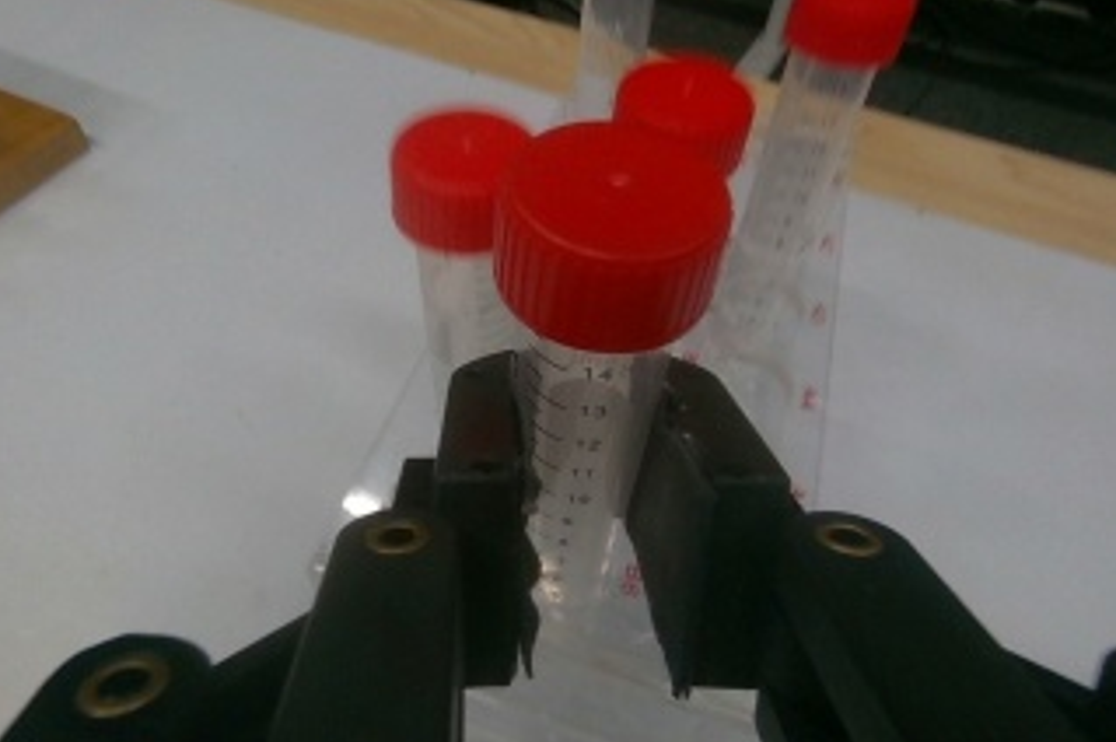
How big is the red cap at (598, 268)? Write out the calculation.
Physical size ≈ 1.8 cm
Opposite edges: (578, 348), (635, 131)
Apparent size = sqrt((635 - 578)^2 + (348 - 131)^2) = 224 px
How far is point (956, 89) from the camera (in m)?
1.481
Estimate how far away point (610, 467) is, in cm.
8.2
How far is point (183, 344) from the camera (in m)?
0.247
